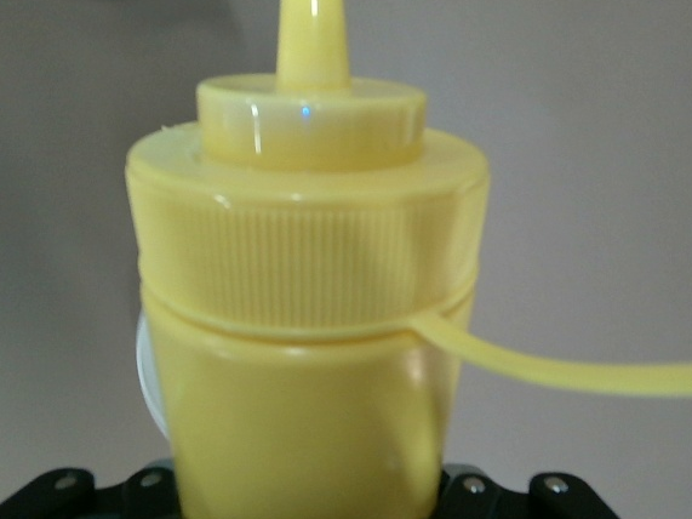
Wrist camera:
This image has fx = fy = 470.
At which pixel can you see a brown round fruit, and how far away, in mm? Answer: no brown round fruit in this image
Depth check: which is nearer the camera, point (x=215, y=171) or point (x=416, y=149)? Answer: point (x=215, y=171)
